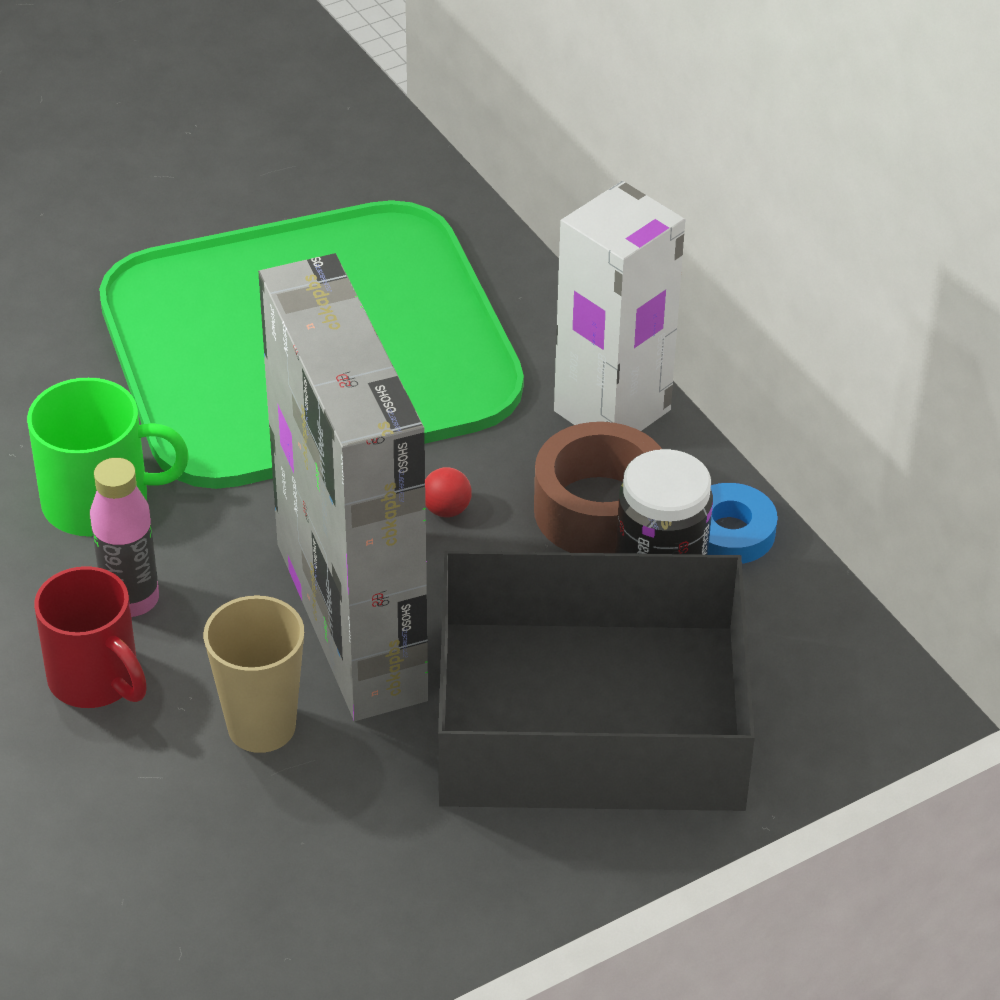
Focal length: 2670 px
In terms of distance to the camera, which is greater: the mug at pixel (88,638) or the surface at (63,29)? The surface at (63,29)
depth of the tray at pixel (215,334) About 2.28 m
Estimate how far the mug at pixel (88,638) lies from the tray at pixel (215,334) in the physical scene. About 0.42 m
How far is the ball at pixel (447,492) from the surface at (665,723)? About 0.27 m
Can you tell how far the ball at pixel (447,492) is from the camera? About 2.10 m
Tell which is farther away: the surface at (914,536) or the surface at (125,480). The surface at (914,536)
